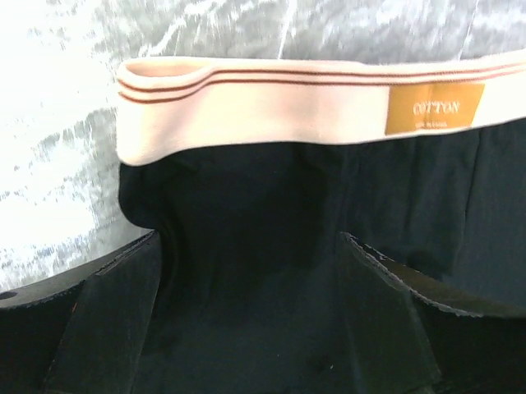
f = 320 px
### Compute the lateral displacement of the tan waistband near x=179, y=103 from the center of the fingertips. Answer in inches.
Approximately 1.1 inches left.

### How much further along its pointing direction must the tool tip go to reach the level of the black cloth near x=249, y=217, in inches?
0.5 inches ahead.

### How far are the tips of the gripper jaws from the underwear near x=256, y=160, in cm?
That's about 3.7 centimeters.

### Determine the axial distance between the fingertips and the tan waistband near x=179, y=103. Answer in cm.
Something like 3.0 centimeters.

